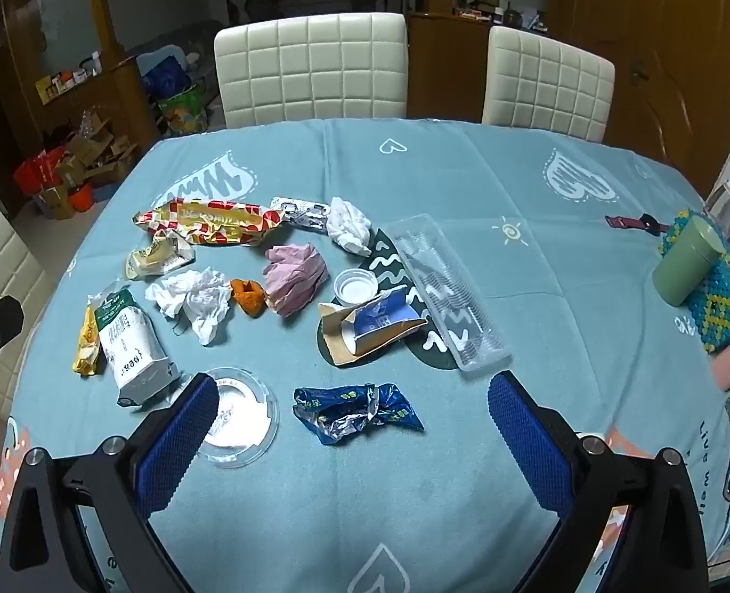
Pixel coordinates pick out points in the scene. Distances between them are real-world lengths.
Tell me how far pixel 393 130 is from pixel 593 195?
35.9 cm

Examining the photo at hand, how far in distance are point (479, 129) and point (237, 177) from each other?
0.435 m

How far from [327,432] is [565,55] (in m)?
0.904

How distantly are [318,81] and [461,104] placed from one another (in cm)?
155.9

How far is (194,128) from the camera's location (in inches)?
84.22

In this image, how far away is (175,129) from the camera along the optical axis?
6.770 feet

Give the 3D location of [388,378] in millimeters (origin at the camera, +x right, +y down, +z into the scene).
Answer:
(19, 66, 260)

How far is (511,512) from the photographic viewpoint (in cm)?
19.0

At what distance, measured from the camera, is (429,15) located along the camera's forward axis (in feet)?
4.193

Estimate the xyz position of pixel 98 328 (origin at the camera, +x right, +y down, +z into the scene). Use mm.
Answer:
(-255, 33, 238)

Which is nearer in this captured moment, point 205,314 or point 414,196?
point 205,314

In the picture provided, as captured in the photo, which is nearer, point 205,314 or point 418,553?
point 418,553

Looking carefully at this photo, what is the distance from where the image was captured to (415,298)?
0.308 metres

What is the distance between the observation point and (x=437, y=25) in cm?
132.6

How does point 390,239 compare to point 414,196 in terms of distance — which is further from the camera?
point 414,196

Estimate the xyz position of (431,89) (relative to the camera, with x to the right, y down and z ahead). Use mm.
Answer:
(411, -1237, 1668)

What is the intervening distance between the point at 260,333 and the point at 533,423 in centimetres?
24.9

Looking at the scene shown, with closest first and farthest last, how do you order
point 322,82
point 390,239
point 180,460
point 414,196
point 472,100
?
1. point 180,460
2. point 390,239
3. point 414,196
4. point 322,82
5. point 472,100

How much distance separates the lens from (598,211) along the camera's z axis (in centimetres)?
40.1

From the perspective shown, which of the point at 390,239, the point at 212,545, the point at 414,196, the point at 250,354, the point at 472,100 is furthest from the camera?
the point at 472,100

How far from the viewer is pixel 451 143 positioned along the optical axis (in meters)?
0.488

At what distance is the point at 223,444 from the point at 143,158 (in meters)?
0.585

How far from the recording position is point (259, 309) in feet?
0.974
